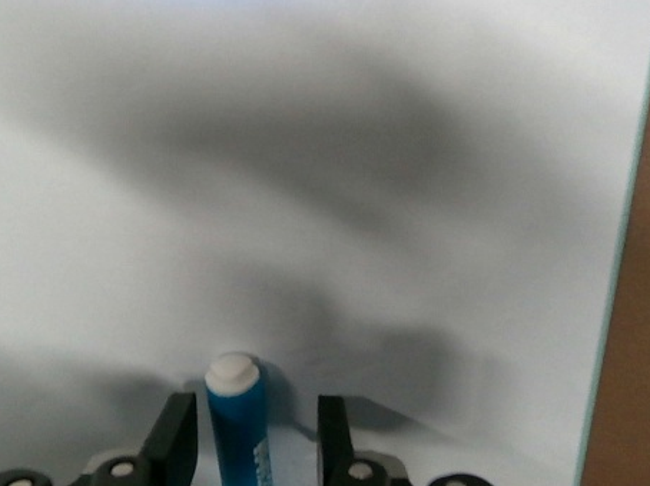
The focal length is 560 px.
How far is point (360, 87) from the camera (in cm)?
13.6
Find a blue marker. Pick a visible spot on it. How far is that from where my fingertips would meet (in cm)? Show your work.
Where the fingertips would meet: pixel (260, 429), depth: about 16.4 cm
Blue marker: pixel (234, 382), depth: about 15.0 cm
Ahead = object depth - fingertip depth = 15.0 - 16.4 = -1.4 cm
Right of the fingertips: about -0.6 cm
Down from the fingertips: about -1.8 cm
Distance = sqrt(ahead^2 + right^2 + down^2) = sqrt((-1.4)^2 + (-0.6)^2 + (-1.8)^2) = 2.4 cm
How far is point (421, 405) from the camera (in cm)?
16.2
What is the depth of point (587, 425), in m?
0.161
